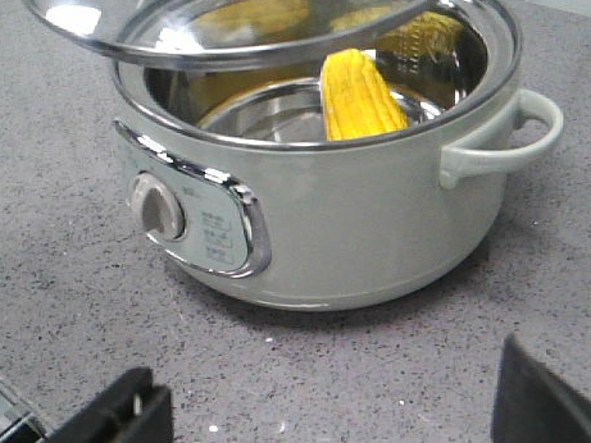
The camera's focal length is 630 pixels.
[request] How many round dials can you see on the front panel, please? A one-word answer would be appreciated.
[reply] One
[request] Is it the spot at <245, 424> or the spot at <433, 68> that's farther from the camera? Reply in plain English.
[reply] The spot at <433, 68>, it's more distant.
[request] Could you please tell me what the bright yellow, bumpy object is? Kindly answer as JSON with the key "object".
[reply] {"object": "corn"}
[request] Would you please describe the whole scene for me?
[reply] A pale, round electric pot with a silver front panel sits on a grey speckled surface. A clear lid is tilted over its opening, and a yellow piece of corn is inside. Dark, blurry gripper parts show at the bottom edge of the view.
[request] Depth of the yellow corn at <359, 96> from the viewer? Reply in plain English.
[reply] About 39.9cm from the camera.
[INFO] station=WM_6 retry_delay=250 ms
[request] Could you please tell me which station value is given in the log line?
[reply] The station value is WM_6.
